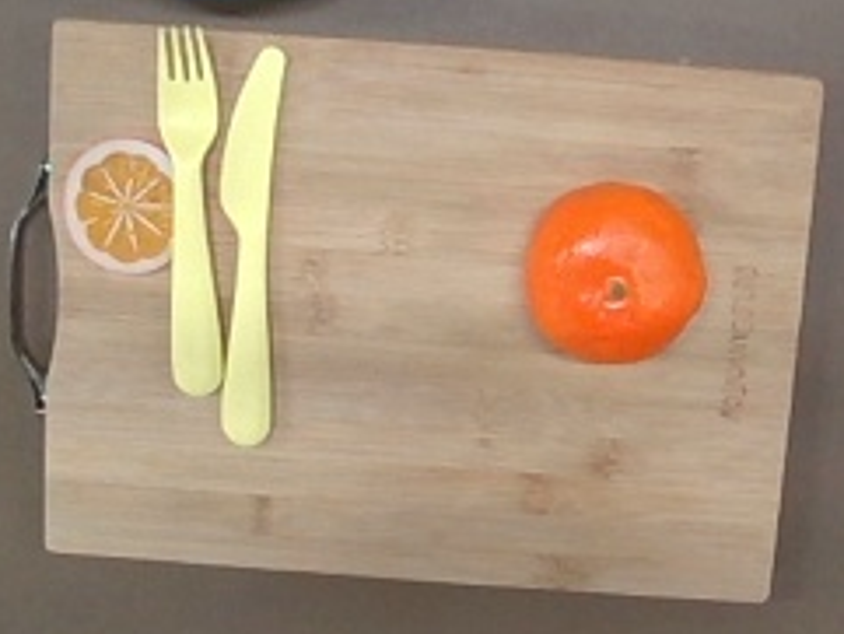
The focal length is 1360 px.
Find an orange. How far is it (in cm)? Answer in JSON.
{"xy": [611, 267], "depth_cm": 53.6}
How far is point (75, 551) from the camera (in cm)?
61.0
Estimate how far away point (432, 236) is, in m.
0.590
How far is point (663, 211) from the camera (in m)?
0.551
